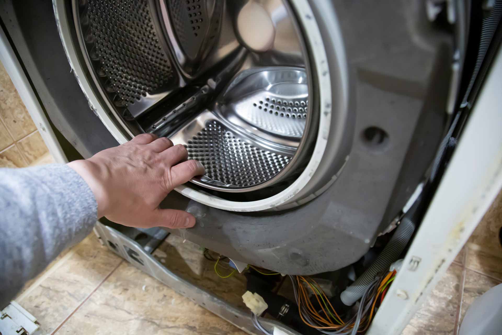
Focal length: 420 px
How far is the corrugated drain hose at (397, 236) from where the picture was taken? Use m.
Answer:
about 0.717 m
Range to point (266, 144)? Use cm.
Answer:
about 83.6 cm
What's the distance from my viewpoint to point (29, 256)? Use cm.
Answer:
about 57.5 cm
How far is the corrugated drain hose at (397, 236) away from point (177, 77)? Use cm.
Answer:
about 55.0 cm
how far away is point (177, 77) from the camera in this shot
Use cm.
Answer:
about 90.0 cm
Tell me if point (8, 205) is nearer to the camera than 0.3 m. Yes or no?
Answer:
no
